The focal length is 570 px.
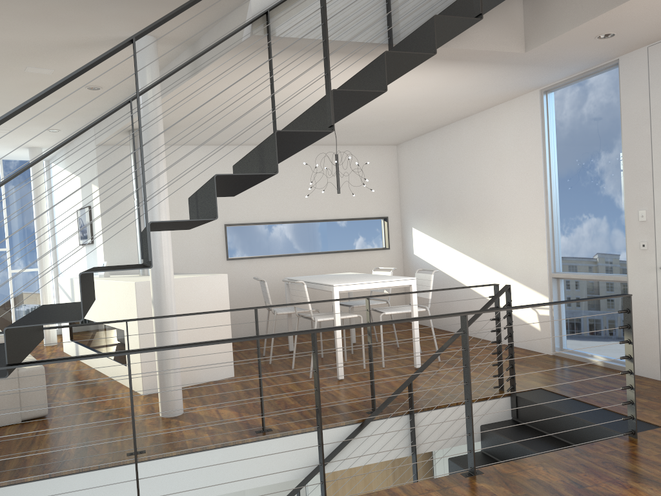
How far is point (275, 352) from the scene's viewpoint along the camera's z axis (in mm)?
5641

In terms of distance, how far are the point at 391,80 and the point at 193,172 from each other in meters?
3.91

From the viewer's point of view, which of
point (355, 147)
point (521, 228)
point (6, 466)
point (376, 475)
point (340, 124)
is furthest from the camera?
point (355, 147)

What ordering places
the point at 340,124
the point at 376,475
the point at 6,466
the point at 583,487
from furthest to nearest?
the point at 340,124 > the point at 376,475 > the point at 6,466 > the point at 583,487

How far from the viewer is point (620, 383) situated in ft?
12.4

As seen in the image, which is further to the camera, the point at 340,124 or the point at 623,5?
the point at 340,124

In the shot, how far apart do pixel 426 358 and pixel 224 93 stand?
2721mm

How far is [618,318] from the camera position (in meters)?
4.21

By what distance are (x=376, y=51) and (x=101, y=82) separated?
2.30 metres

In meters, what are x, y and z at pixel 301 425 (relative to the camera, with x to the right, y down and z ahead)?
(-0.17, 0.94, 3.31)

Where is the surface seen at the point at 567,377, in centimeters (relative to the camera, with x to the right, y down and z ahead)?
(167, 80, 402)

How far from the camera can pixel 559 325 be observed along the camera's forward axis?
187 inches

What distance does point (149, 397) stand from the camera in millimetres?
4175

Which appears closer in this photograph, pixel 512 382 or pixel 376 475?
pixel 512 382

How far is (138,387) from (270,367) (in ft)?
3.72

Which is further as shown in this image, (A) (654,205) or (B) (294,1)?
(A) (654,205)

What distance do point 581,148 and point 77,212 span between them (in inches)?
212

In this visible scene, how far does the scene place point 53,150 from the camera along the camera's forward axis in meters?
2.76

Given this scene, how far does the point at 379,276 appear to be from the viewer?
16.4ft

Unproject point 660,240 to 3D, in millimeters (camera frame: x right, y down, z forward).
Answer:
(2145, -146, 3725)

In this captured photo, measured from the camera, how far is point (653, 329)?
12.5 feet

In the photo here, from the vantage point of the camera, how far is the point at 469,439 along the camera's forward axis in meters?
2.50

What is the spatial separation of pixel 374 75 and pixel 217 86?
1.92 m
